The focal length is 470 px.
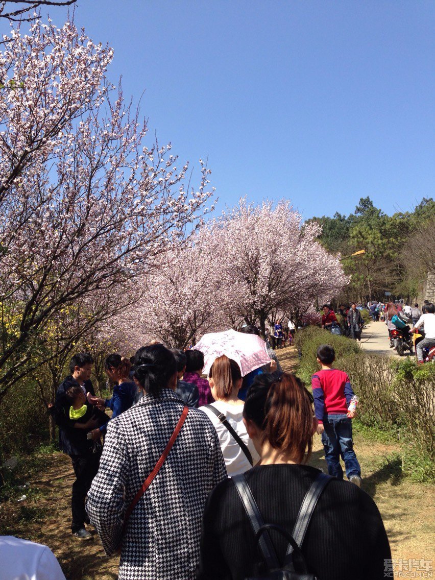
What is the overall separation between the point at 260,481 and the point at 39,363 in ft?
14.6

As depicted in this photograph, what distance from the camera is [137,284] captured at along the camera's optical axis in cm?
878

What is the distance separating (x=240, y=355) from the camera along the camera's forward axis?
482cm

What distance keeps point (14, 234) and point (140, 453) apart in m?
4.26

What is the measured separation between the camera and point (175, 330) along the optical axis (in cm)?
1523

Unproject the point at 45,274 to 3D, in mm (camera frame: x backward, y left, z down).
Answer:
(-5531, 2007, -175)

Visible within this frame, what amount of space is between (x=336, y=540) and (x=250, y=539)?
10.3 inches

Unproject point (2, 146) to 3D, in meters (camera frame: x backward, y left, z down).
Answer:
(-5.37, 2.43, -1.63)

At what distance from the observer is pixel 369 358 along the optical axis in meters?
8.66

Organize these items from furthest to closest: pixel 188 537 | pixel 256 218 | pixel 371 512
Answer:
pixel 256 218 → pixel 188 537 → pixel 371 512

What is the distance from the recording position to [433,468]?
5441 mm

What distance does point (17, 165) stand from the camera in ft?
16.0

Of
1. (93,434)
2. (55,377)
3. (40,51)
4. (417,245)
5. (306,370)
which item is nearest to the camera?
(93,434)

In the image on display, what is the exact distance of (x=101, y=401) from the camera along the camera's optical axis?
5145mm

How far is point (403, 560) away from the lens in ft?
12.9

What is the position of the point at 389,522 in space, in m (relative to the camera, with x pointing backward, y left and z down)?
(-4.66, -1.69, 2.28)

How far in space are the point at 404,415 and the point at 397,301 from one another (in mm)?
35482

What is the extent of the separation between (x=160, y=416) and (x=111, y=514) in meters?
0.46

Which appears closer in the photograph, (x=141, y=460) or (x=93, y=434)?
(x=141, y=460)

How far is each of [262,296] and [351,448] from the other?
14.5 m

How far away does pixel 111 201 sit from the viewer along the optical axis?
6.55 m

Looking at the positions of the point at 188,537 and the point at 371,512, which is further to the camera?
the point at 188,537

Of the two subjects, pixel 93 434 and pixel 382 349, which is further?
pixel 382 349
